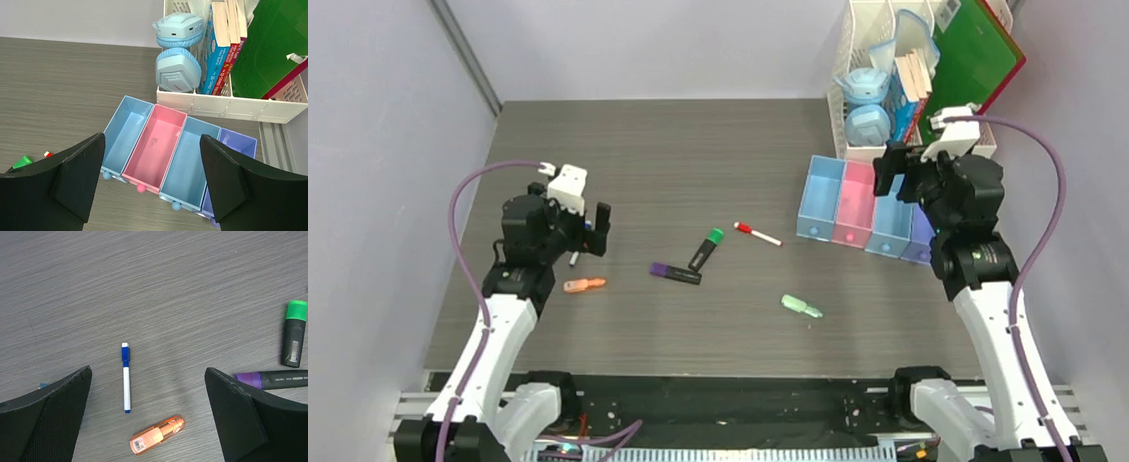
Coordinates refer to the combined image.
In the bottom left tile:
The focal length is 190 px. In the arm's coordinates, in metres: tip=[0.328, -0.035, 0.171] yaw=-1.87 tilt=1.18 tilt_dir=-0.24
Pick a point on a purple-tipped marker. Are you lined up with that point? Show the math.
Purple-tipped marker: pixel (274, 379)
Spot straight below the gripper: (164, 387)
Error right in the picture ≈ 0.160 m
Error up in the picture ≈ 0.007 m
Picture right, in the arm's axes = (cos(yaw), sin(yaw)) = (cos(-1.87), sin(-1.87)) = (-0.295, -0.956)
Picture up, in the arm's axes = (-sin(yaw), cos(yaw)) = (0.956, -0.295)
Move = error right × picture right + error up × picture up = 0.160 × (-0.295, -0.956) + 0.007 × (0.956, -0.295) = (-0.041, -0.155) m
New position = tip + move = (0.328, -0.035) + (-0.041, -0.155) = (0.287, -0.190) m
Length of the move = √((-0.041)² + (-0.155)²) = 0.160 m
Lined up (within 0.02 m)? 0.160 ≥ 0.02, so no
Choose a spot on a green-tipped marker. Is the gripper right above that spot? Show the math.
Green-tipped marker: pixel (294, 333)
Spot straight below the gripper: (164, 387)
Error right in the picture ≈ 0.200 m
Error up in the picture ≈ 0.075 m
Picture right, in the arm's axes = (cos(yaw), sin(yaw)) = (cos(-1.87), sin(-1.87)) = (-0.295, -0.956)
Picture up, in the arm's axes = (-sin(yaw), cos(yaw)) = (0.956, -0.295)
Move = error right × picture right + error up × picture up = 0.200 × (-0.295, -0.956) + 0.075 × (0.956, -0.295) = (0.013, -0.213) m
New position = tip + move = (0.328, -0.035) + (0.013, -0.213) = (0.341, -0.248) m
Length of the move = √(0.013² + (-0.213)²) = 0.213 m
Lined up (within 0.02 m)? 0.213 ≥ 0.02, so no
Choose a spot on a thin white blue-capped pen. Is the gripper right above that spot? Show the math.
Thin white blue-capped pen: pixel (126, 378)
Spot straight below the gripper: (164, 387)
Error right in the picture ≈ -0.059 m
Error up in the picture ≈ 0.014 m
Picture right, in the arm's axes = (cos(yaw), sin(yaw)) = (cos(-1.87), sin(-1.87)) = (-0.295, -0.956)
Picture up, in the arm's axes = (-sin(yaw), cos(yaw)) = (0.956, -0.295)
Move = error right × picture right + error up × picture up = -0.059 × (-0.295, -0.956) + 0.014 × (0.956, -0.295) = (0.031, 0.052) m
New position = tip + move = (0.328, -0.035) + (0.031, 0.052) = (0.359, 0.017) m
Length of the move = √(0.031² + 0.052²) = 0.061 m
Lined up (within 0.02 m)? 0.061 ≥ 0.02, so no
